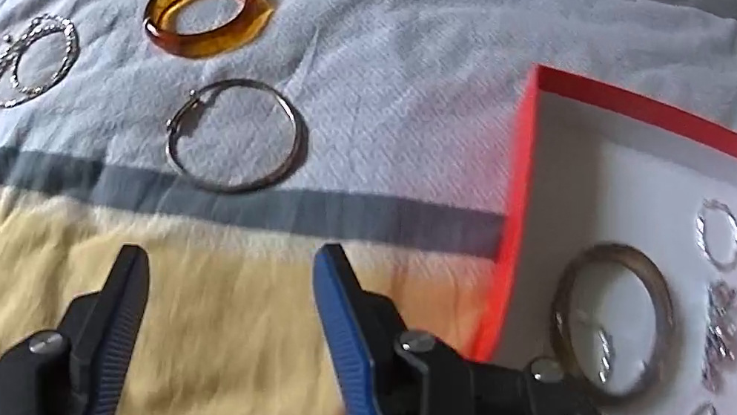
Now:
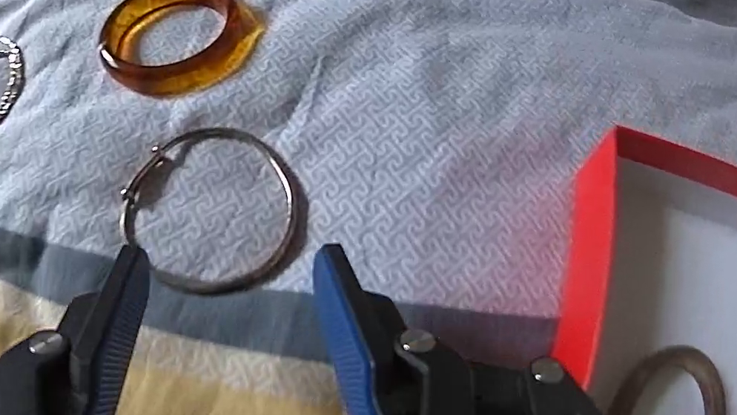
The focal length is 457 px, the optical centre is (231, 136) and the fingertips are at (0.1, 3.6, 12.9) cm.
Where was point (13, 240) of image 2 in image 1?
[77, 164]
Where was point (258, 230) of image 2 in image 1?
[271, 149]
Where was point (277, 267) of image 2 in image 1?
[286, 174]
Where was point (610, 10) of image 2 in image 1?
out of view
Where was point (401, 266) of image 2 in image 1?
[378, 170]
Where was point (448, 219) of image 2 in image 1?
[414, 139]
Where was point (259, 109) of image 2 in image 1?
[271, 65]
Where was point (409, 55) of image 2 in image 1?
[387, 27]
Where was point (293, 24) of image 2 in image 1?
[297, 5]
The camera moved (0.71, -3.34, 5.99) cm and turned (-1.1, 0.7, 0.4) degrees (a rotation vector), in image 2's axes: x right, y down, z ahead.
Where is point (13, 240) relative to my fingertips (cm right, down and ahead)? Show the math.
In image 1: (77, 164)
Lens distortion: too large to triangulate
Depth ≈ 17.9 cm
Right of the camera ≈ -9.5 cm
Down from the camera ≈ 4.6 cm
From the fingertips = (right, down, depth) − fingertips = (-9.5, 4.6, 17.9) − (0.1, 3.6, 12.9) = (-9.6, 1.0, 5.0) cm
Between the fingers? no
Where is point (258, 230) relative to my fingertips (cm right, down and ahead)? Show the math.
In image 1: (271, 149)
Lens distortion: small
Corrected for the turn = (271, 149) rotated by (1.1, -0.7, -0.4) degrees = (265, 140)
Disparity in y = 140 − 230 = -90 px
Pixels from centre = 140 − 136 = 4 px
Depth = (focal length × move down − pixels from centre × move ahead) ÷ disparity = (457 × (-3.34) − 4 × 5.99) ÷ (-90) = (-1526.38 − 23.96) ÷ (-90) = -1550.34 ÷ (-90) = 17.2 cm
Right of the camera = (x − centre x) × depth ÷ focal length = (258 − 231) × 17.2 ÷ 457 = 1.0 cm
Down from the camera = (y − centre y) × depth ÷ focal length = (230 − 136) × 17.2 ÷ 457 = 3.5 cm
From the fingertips = (right, down, depth) − fingertips = (1.0, 3.5, 17.2) − (0.1, 3.6, 12.9) = (0.9, -0.1, 4.3) cm
Between the fingers? no
